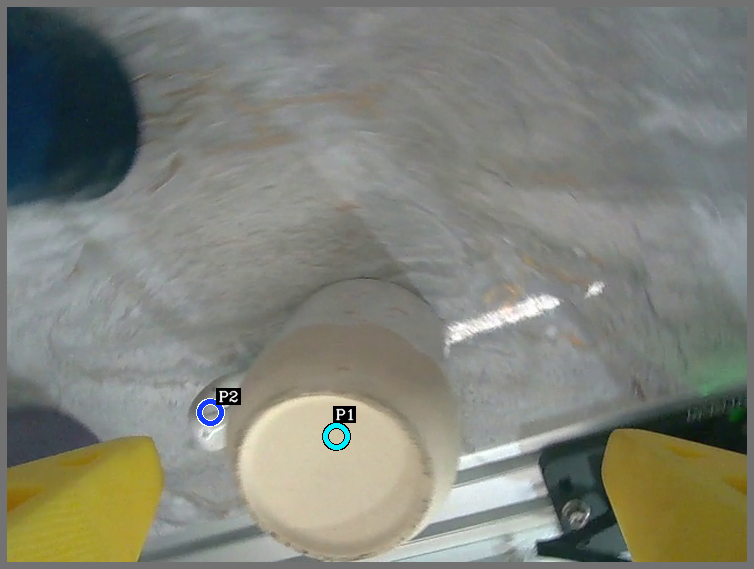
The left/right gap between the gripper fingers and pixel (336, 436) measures 1.4 cm to the left.
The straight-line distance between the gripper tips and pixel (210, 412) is 13.5 cm.
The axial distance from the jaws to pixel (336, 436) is 4.0 cm.
